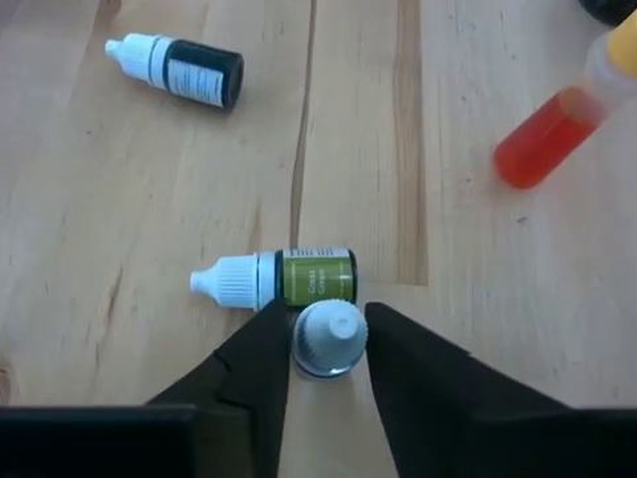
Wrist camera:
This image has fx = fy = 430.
Input: how far away is the spot at pixel (409, 445) from the camera in this shot
Output: 8 cm.
Input: Need depth of the spot at pixel (215, 63) from the camera.
Output: 14 cm.
Input: Measure the straight-line distance from the spot at pixel (77, 73) to the spot at pixel (289, 152).
Output: 8 cm.
Input: the depth at the spot at pixel (351, 413)?
Output: 13 cm.
Input: Guess how far the spot at pixel (36, 105) is from the lens.
Output: 15 cm.
